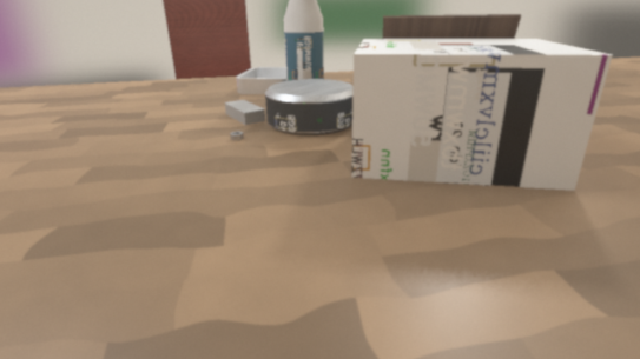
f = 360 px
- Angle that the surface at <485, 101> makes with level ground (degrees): 90 degrees
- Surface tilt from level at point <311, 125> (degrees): 90 degrees
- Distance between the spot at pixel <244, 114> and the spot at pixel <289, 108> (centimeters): 6cm
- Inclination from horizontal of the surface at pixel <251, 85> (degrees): 88 degrees
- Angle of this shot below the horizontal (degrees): 26 degrees
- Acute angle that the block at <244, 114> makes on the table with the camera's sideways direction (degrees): 55 degrees
